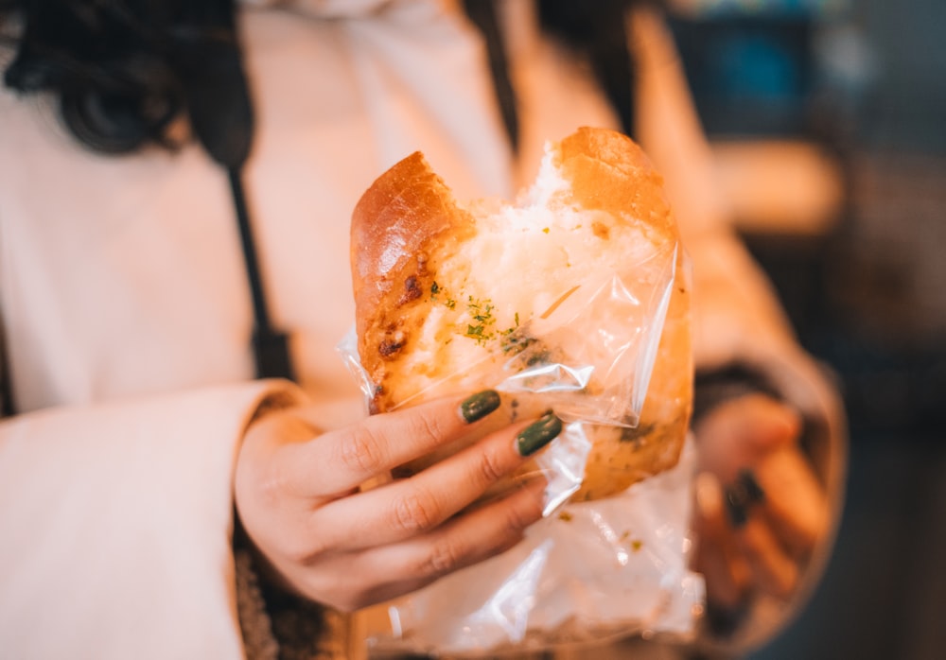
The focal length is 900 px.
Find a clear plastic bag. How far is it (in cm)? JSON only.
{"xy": [572, 536], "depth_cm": 30.0}
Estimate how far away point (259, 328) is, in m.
0.325
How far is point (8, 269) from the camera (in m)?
0.315
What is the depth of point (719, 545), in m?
0.413
